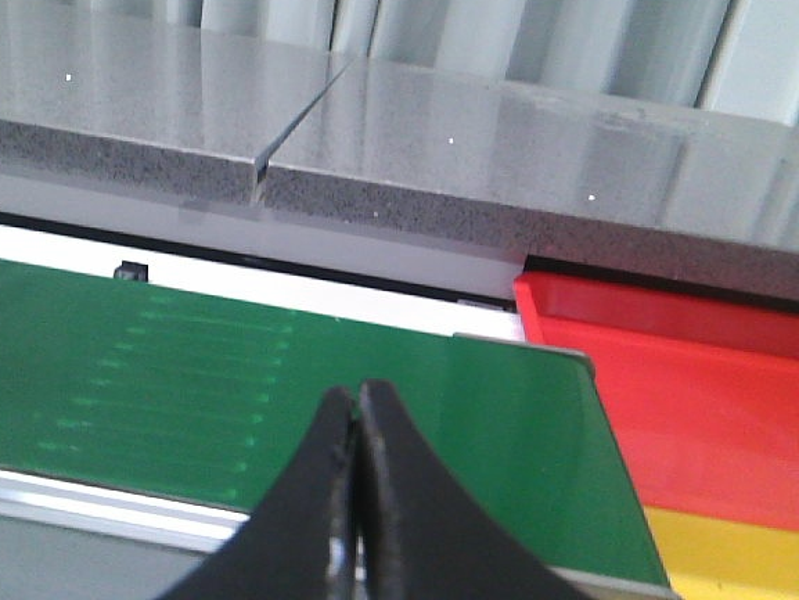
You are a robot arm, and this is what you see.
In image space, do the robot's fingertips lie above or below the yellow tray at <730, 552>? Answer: Above
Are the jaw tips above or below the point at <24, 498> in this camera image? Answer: Above
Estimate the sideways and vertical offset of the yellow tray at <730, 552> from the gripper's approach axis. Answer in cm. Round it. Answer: Right by 18 centimeters; down by 17 centimeters
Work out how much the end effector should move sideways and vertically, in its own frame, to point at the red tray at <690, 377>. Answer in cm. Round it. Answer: Right by 24 centimeters; down by 19 centimeters
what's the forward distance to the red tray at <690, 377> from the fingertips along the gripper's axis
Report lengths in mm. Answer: 328 millimeters
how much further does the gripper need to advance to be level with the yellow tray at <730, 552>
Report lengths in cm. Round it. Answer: 15 centimeters
